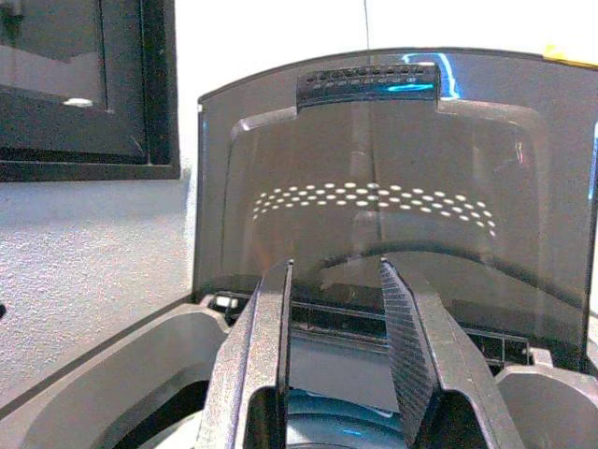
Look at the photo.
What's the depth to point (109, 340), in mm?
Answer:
About 361 mm.
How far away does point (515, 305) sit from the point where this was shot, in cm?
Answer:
About 37.1 cm.
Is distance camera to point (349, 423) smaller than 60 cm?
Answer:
Yes.
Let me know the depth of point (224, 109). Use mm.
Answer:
About 481 mm.
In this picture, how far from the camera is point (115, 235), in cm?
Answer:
About 55.5 cm.
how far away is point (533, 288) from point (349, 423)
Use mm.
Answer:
About 242 mm.
